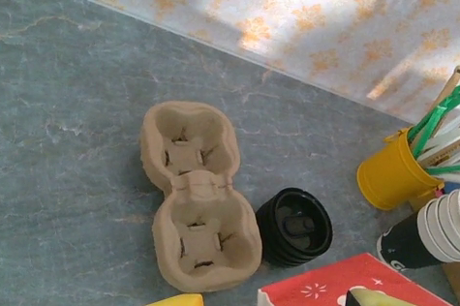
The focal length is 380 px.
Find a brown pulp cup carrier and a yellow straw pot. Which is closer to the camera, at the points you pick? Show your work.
Brown pulp cup carrier: pixel (206, 230), depth ≈ 42.9 cm
Yellow straw pot: pixel (391, 178), depth ≈ 57.6 cm
Compare the depths: 42.9 < 57.6
Closer: brown pulp cup carrier
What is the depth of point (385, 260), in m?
0.566
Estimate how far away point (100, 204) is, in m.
0.416
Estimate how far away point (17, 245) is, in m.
0.362
